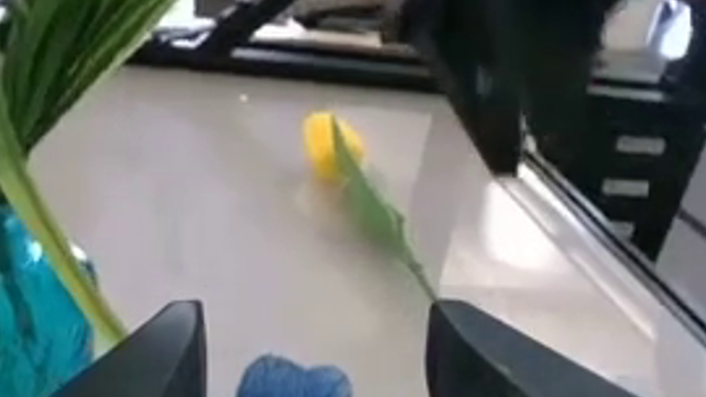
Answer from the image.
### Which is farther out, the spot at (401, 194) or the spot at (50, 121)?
spot at (401, 194)

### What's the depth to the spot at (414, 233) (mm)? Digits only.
505

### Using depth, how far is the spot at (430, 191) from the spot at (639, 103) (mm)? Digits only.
308

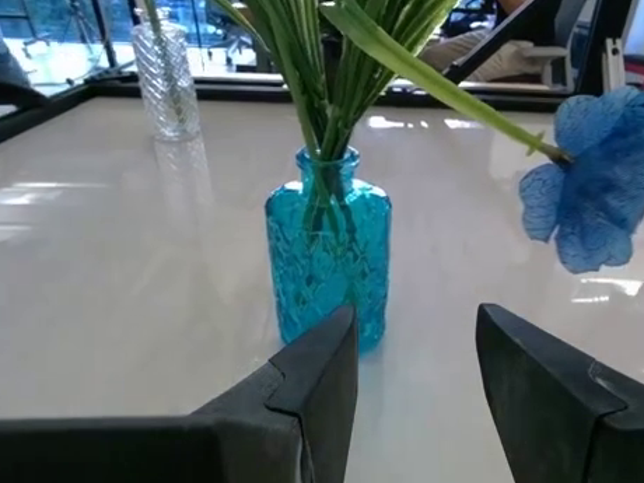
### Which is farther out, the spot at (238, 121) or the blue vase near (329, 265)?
spot at (238, 121)

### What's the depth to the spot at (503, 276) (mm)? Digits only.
319

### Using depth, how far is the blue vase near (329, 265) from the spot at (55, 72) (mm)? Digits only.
4527

